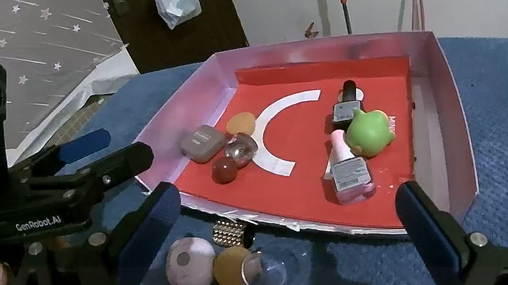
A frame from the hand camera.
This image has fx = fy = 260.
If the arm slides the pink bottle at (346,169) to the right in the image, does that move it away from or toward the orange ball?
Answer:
away from
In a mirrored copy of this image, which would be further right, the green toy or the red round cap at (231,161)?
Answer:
the red round cap
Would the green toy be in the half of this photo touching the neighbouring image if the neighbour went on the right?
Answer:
yes
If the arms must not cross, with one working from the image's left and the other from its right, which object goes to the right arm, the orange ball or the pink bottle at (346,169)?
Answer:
the pink bottle
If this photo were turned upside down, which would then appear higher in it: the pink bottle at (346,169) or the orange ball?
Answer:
the orange ball
